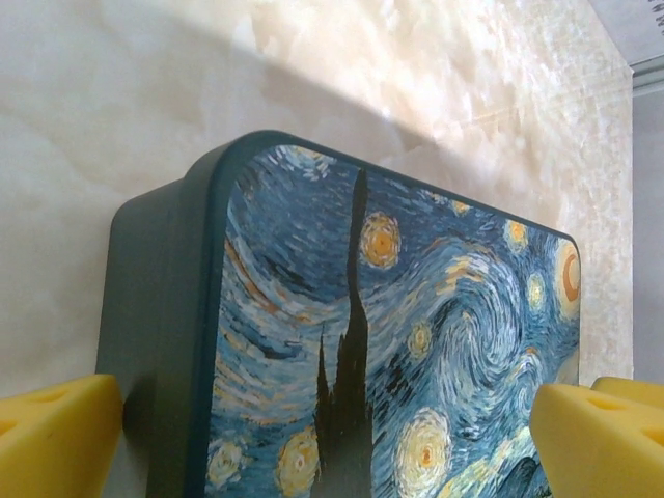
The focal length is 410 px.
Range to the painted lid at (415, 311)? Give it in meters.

0.099 meters.

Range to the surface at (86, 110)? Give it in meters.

0.119 meters.

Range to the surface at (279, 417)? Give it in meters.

0.072 meters.

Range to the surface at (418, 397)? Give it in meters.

0.099 meters.

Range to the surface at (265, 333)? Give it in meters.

0.071 meters.

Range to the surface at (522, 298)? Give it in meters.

0.137 meters.

